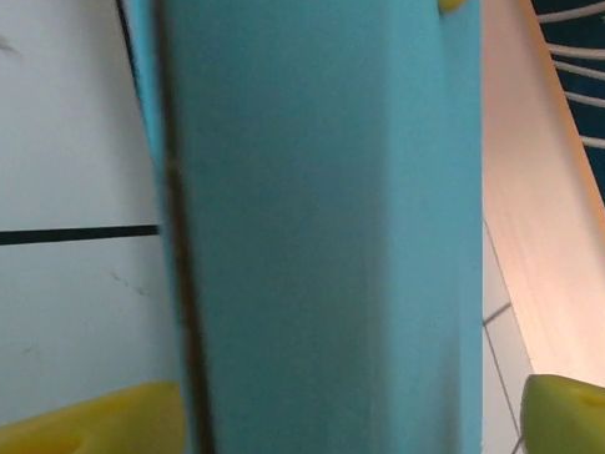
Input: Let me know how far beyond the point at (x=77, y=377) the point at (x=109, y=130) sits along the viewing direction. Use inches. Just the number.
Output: 1.3
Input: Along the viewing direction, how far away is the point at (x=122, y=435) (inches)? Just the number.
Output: 2.9
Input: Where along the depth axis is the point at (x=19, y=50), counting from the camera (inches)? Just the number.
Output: 6.2
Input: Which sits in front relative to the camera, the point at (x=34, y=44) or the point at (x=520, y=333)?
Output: point at (x=34, y=44)
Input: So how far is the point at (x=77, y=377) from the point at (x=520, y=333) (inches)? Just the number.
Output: 17.6
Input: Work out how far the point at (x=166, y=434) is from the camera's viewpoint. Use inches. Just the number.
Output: 3.5
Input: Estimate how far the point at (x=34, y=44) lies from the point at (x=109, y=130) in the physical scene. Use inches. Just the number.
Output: 1.3
